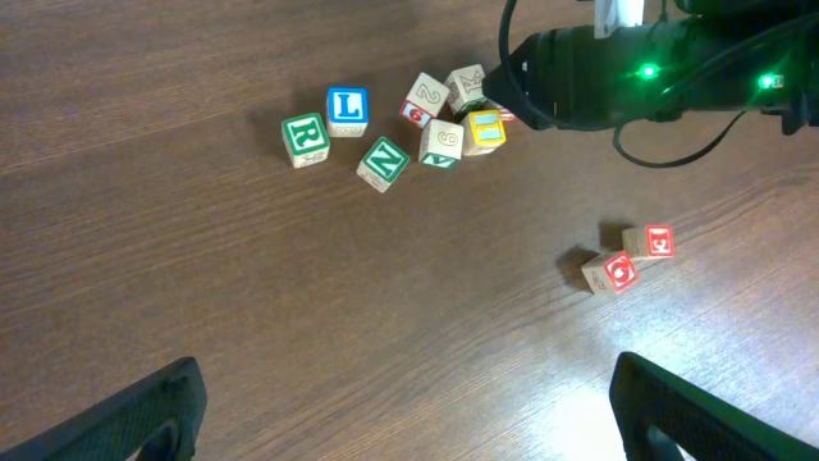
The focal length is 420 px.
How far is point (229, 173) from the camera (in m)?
0.331
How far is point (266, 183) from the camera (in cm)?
33.8
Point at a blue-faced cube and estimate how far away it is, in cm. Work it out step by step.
Pixel: (348, 113)
Edges: (347, 87), (347, 136)
Apparent size = 136 - 87 = 49 px
Real size: about 3.9 cm
Depth = focal length * real size / apparent size = 420 * 3.9 / 49 = 33.4 cm
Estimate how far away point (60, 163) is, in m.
0.302
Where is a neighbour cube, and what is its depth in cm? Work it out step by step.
Pixel: (305, 136)
Edges: (298, 117), (314, 163)
Apparent size = sqrt((314 - 298)^2 + (163 - 117)^2) = 49 px
Real size: about 3.7 cm
Depth = focal length * real size / apparent size = 420 * 3.7 / 49 = 31.7 cm
